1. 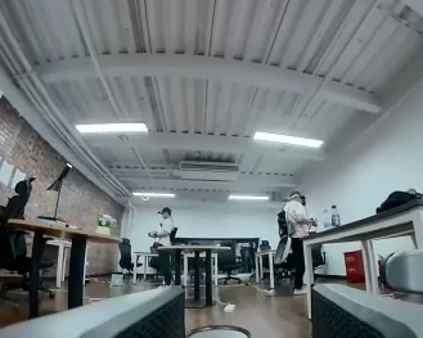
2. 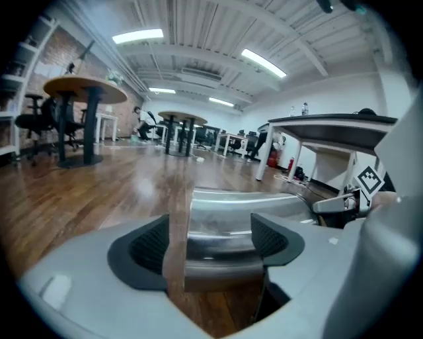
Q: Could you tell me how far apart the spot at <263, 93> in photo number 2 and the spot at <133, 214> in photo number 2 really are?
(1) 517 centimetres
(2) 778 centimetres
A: (1) 517 centimetres
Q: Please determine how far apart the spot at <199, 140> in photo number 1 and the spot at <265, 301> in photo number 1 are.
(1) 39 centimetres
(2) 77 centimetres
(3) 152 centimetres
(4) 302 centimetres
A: (4) 302 centimetres
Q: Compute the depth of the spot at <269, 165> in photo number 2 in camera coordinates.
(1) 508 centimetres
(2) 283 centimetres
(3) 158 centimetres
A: (2) 283 centimetres
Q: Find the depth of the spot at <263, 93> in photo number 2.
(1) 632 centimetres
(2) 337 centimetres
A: (2) 337 centimetres
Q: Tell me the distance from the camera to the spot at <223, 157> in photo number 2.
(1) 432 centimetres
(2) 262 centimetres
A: (2) 262 centimetres
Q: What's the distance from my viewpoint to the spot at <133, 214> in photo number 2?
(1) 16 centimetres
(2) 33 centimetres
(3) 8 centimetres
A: (2) 33 centimetres
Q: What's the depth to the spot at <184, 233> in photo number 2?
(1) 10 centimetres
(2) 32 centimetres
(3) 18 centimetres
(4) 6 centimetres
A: (2) 32 centimetres
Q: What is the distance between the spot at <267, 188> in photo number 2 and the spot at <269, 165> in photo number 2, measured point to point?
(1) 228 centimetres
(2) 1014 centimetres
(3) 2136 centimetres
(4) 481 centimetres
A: (1) 228 centimetres
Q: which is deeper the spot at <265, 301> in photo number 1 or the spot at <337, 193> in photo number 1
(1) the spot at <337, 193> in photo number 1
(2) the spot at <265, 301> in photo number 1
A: (1) the spot at <337, 193> in photo number 1
